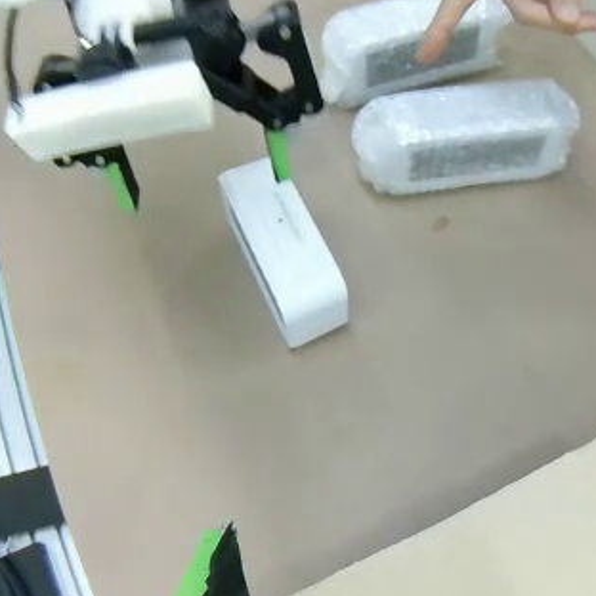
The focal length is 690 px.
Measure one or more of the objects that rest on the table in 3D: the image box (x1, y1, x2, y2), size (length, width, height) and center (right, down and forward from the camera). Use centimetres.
- white plastic box: [220, 159, 350, 348]; [13.0, 5.2, 7.1]; [-1.1, -2.7, 50.6] cm
- bubble-wrapped package: [353, 80, 581, 195]; [17.3, 5.6, 7.8]; [13.2, -12.3, 53.4] cm

